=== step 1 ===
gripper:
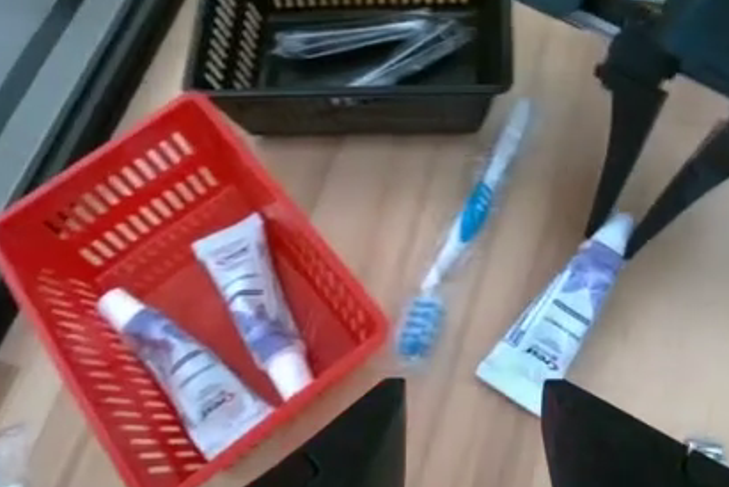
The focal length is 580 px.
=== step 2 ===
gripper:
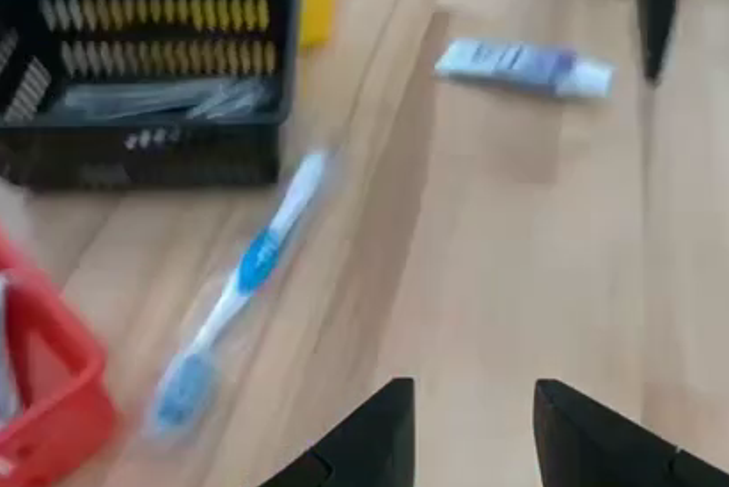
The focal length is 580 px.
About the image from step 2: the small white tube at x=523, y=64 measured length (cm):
10.1
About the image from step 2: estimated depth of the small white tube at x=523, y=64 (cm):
33.1
